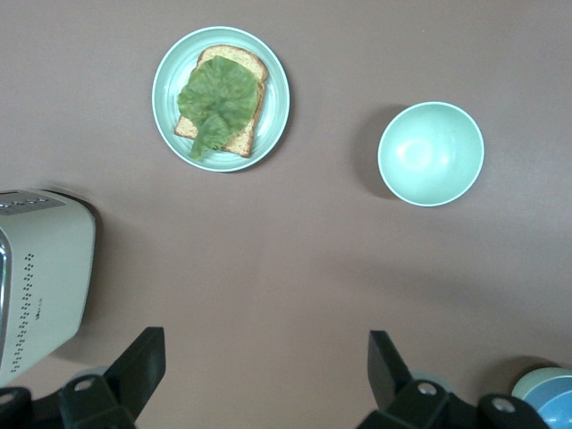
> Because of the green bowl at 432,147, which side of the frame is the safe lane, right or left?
Left
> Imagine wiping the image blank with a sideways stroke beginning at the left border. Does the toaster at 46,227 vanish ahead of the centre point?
Yes
